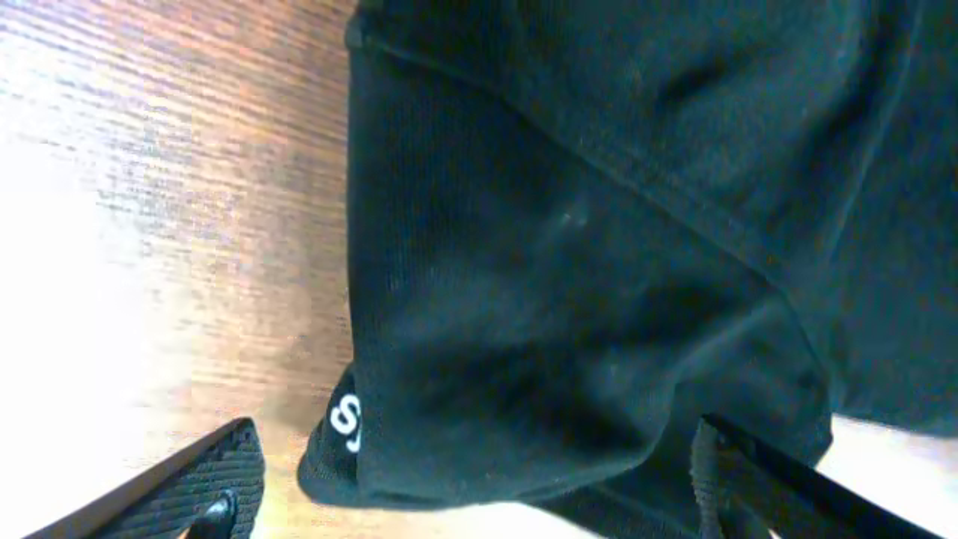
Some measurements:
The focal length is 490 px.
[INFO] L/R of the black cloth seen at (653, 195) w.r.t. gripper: Right.
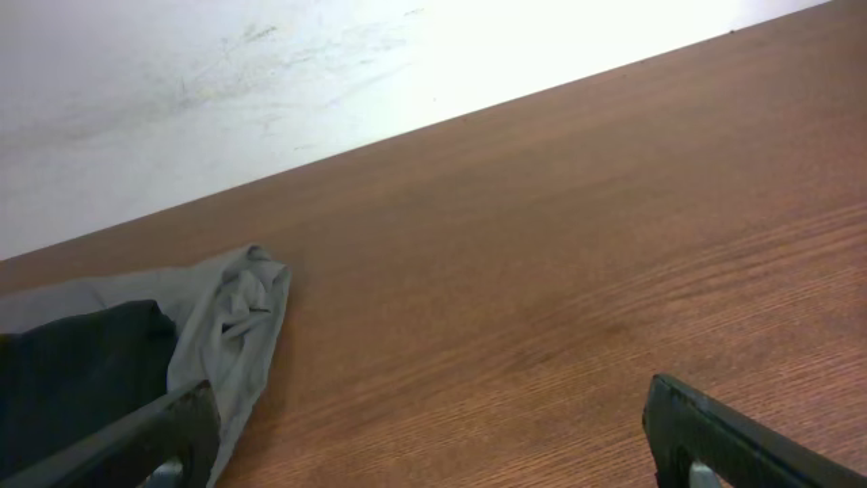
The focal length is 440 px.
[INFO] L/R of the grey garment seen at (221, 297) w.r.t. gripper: Left.
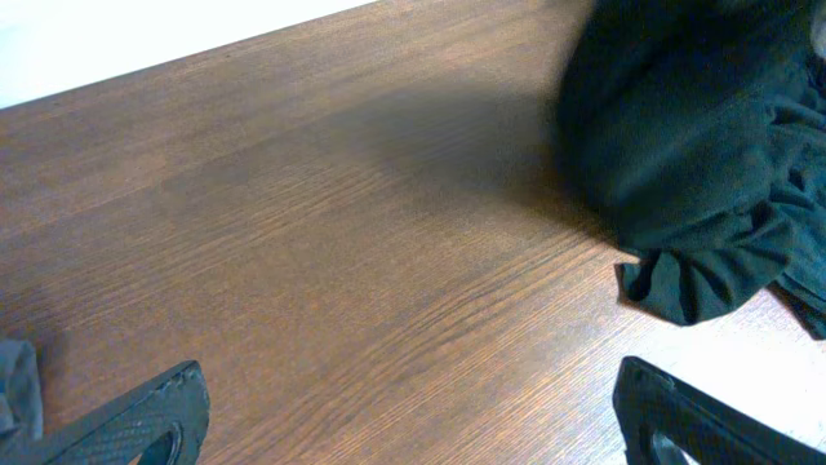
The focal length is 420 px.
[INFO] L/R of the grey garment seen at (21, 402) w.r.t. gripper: Left.
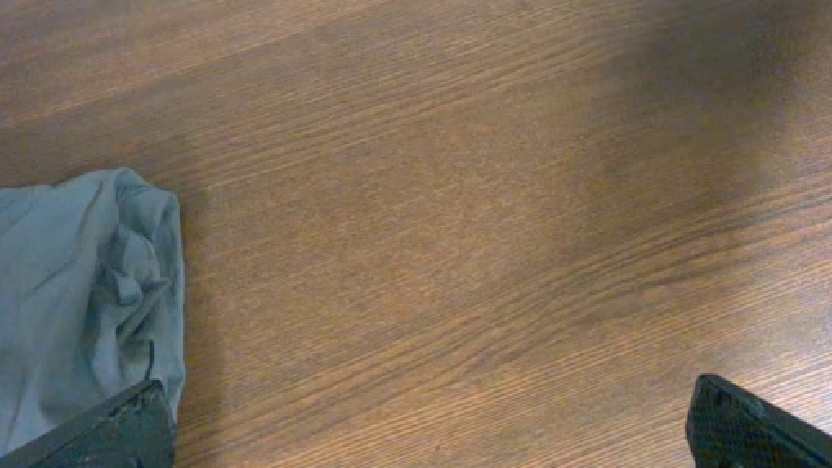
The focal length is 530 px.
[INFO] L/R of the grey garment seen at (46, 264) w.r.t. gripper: Left.
